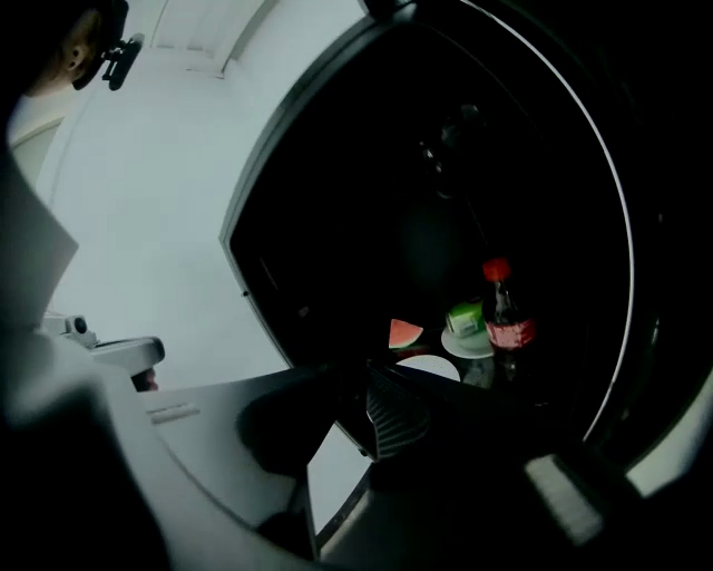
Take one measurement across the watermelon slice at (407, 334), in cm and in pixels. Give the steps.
Actual size: about 7.0 cm
Opposite edges: (389, 334), (420, 334)
Size in the image = 420 - 389 = 31 px
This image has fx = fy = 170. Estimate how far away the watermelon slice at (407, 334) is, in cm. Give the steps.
Distance = focal length * actual size / size in the image = 170 * 7.0 / 31 = 38.4 cm
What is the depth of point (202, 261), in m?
0.39
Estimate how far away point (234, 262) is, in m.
0.22
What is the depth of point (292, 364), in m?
0.23
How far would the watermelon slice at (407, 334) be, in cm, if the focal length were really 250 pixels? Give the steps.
Distance = focal length * actual size / size in the image = 250 * 7.0 / 31 = 56.5 cm
